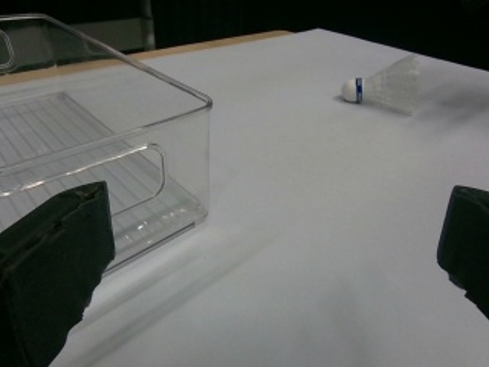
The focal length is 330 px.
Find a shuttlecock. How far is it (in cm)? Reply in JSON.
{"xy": [387, 89], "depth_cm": 38.0}
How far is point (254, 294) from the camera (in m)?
0.172
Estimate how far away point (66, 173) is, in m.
0.130
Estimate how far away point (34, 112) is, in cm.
30.7
